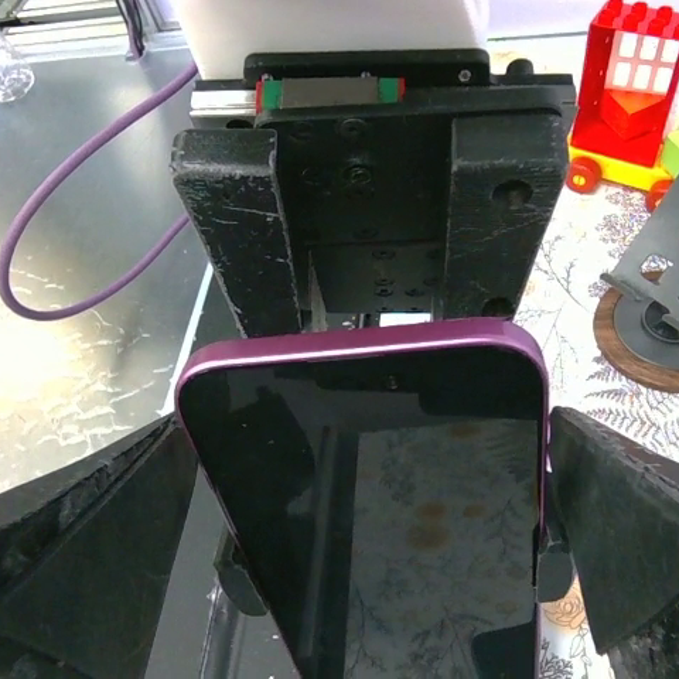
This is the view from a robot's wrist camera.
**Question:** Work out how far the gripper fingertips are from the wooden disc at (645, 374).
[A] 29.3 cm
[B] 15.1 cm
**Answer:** [A] 29.3 cm

